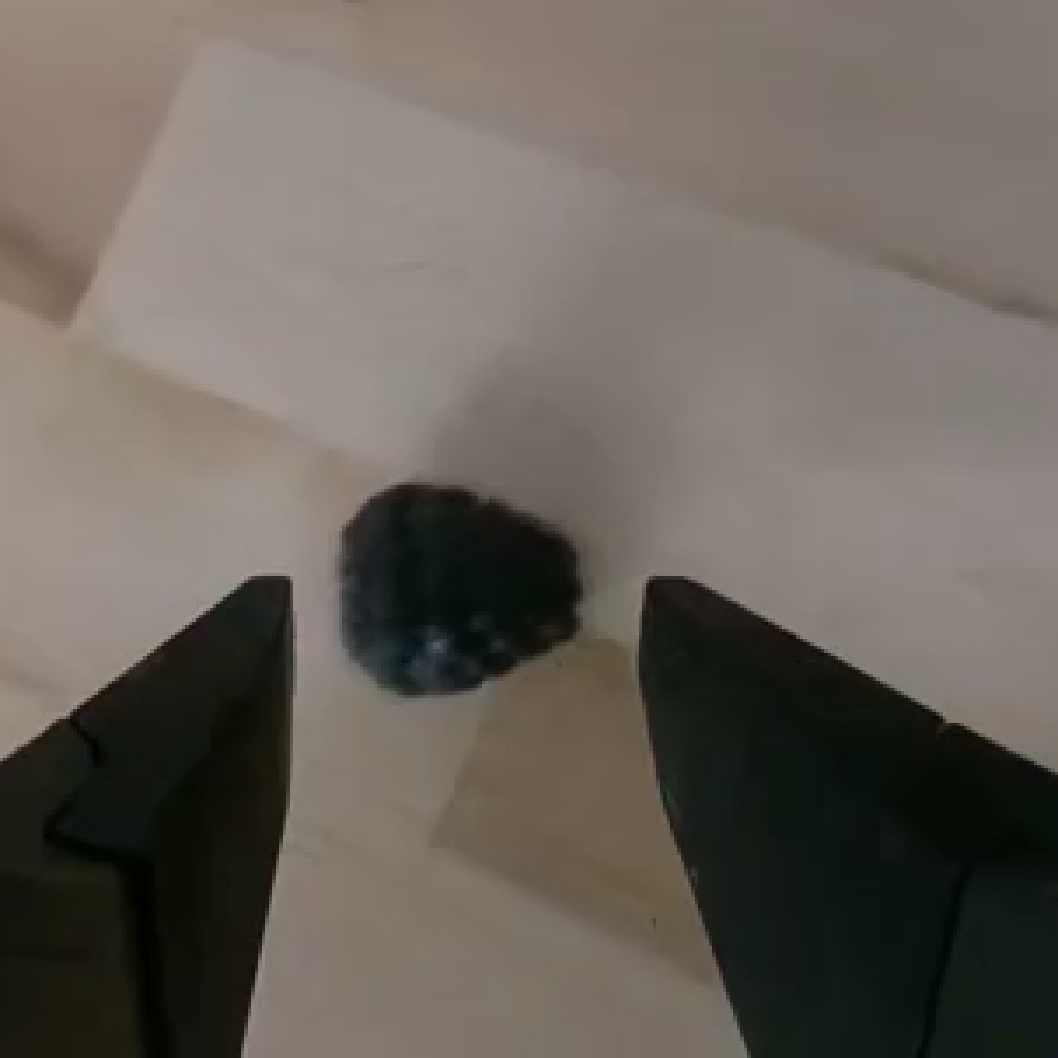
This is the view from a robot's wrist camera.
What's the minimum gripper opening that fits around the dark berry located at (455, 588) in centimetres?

2.6

